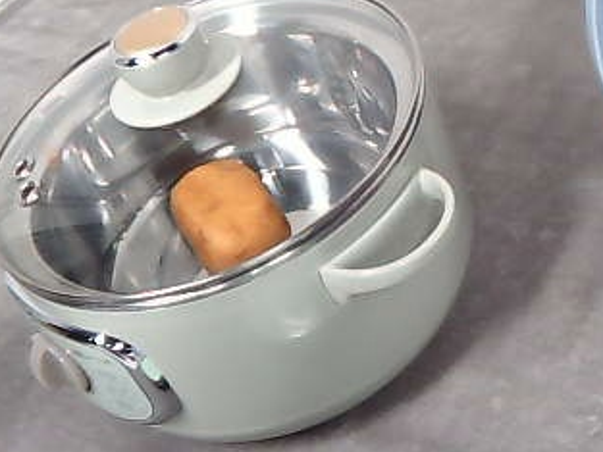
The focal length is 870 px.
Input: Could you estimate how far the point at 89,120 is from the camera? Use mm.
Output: 496 mm.
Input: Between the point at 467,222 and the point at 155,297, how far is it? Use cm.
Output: 17.4 cm.
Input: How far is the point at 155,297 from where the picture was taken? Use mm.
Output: 382 mm.
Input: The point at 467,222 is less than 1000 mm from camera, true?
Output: Yes.
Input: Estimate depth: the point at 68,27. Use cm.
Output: 89.8 cm.
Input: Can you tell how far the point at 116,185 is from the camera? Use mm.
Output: 498 mm.
